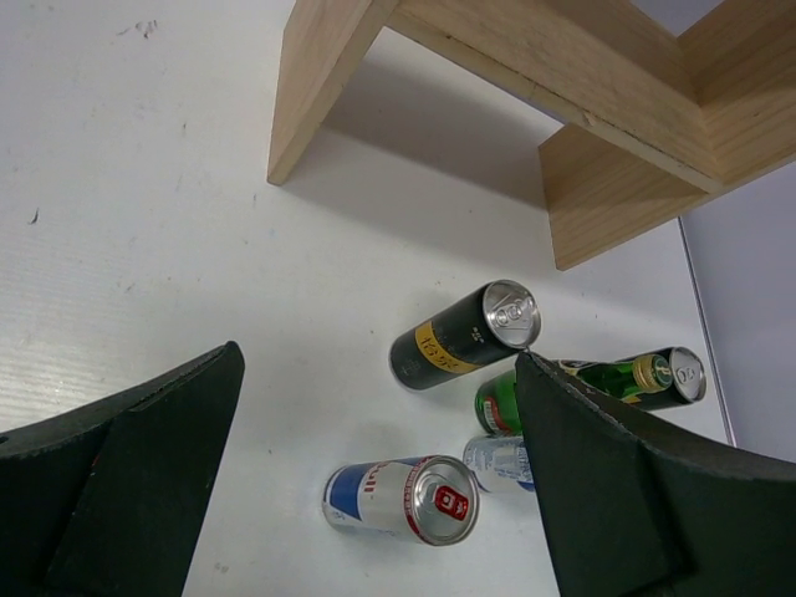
Would you mind estimating how wide the blue-silver can at <404, 498> is?
Answer: Measured across, the blue-silver can at <404, 498> comes to 47 millimetres.
So how far away from us is the black can at <465, 336> in this picture?
Answer: Seen from the camera, the black can at <465, 336> lies at a depth of 360 millimetres.
